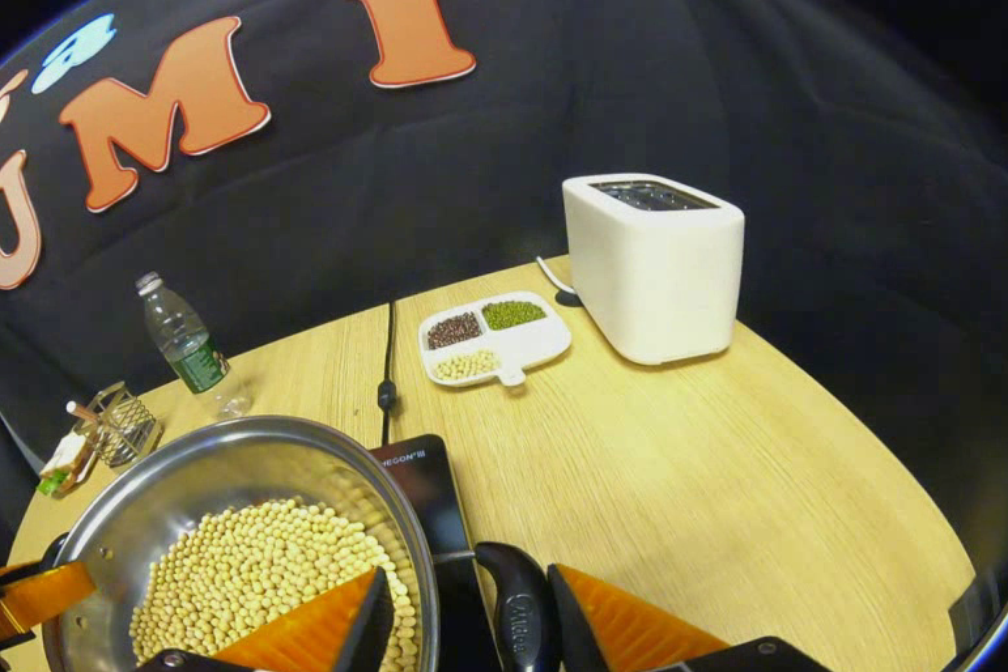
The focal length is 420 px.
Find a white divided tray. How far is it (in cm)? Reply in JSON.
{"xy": [530, 343], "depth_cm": 39.7}
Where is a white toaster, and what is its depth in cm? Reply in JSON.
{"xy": [651, 229], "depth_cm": 24.3}
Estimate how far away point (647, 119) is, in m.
0.491
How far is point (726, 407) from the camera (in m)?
0.285
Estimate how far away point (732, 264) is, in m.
0.256
